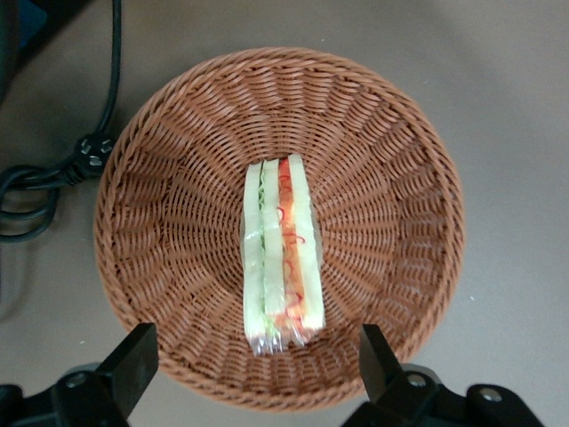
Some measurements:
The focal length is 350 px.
[request] Operator check: the basket located at [178, 178] left or right of TCP?
[reply] left
[request] The sandwich located at [282, 253]: offset from the fingertips, in the hand frame, in millimeters? Use signs: + is right and down and forward.
[reply] [+10, -18, +69]
[request] Along the viewing direction, how far away is the basket located at [178, 178], in millimeters?
[reply] 304
